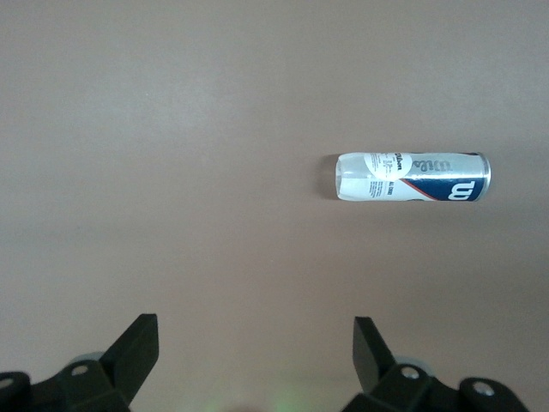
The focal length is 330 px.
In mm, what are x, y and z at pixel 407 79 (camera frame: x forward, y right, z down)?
(517, 203, -204)

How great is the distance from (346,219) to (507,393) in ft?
1.585

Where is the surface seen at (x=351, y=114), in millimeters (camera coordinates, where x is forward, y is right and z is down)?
(533, 119, -153)

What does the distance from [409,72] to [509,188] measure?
0.845 ft

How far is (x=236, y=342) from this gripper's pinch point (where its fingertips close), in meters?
0.520

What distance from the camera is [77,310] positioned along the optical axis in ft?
2.101

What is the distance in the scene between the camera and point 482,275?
0.588m

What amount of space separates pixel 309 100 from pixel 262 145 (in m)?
0.103

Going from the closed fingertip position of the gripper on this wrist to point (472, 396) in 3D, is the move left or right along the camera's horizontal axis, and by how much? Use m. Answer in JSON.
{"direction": "right", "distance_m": 0.065}

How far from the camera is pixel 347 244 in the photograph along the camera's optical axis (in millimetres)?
585

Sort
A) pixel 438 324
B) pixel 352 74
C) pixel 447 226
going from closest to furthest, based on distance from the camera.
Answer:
pixel 352 74 → pixel 447 226 → pixel 438 324

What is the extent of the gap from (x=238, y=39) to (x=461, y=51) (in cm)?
34.1

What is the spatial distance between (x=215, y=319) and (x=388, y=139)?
449 millimetres

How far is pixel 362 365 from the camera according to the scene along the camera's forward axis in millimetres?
138

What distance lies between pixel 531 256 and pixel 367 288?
0.947 ft

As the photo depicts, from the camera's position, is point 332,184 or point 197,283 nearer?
point 332,184

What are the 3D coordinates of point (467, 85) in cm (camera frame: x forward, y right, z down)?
(51.5, 29.7, -19.4)

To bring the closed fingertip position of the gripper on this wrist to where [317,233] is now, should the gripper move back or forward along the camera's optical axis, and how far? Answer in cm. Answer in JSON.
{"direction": "forward", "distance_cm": 41.8}

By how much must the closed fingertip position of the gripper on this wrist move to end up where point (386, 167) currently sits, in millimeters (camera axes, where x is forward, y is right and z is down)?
(319, 169, -123)

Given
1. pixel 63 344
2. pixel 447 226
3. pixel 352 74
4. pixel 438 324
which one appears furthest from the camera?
pixel 63 344

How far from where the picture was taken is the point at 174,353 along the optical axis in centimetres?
65.4

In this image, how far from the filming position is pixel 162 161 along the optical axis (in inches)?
22.18

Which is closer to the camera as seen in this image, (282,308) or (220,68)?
(220,68)

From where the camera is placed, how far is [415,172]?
1.577 feet

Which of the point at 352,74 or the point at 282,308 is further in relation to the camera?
the point at 282,308

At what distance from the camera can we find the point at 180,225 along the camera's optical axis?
0.589 metres

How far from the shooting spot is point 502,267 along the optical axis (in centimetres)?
58.3
